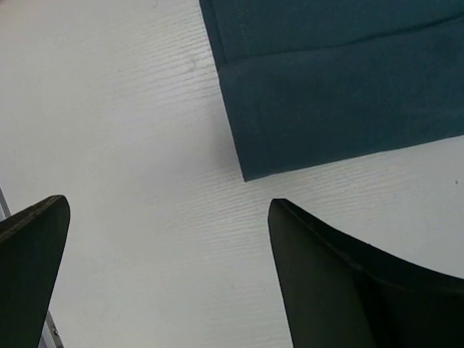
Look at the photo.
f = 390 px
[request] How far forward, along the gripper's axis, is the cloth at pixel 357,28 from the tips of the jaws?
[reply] Looks like 149 millimeters.
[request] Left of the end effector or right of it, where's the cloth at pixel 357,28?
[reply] From what I can see, right.
